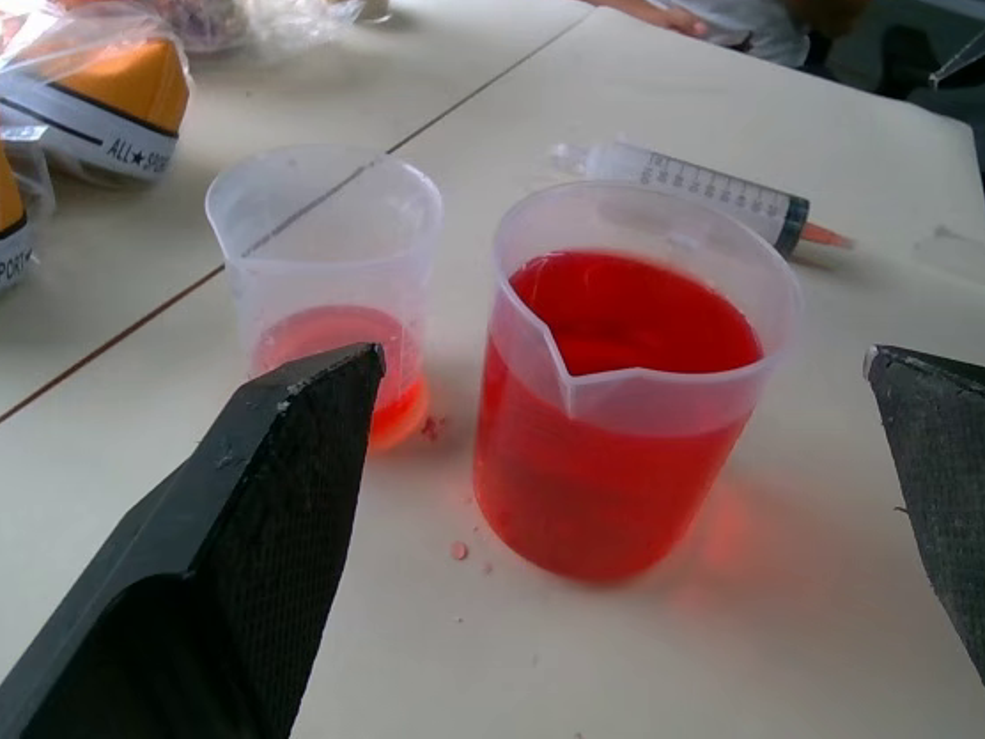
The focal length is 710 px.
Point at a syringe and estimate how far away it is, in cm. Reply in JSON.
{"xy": [776, 215], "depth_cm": 40.1}
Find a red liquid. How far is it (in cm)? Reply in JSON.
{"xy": [587, 500], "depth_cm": 20.6}
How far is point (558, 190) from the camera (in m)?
0.227
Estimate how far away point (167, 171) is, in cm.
37.8
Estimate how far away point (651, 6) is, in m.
1.026
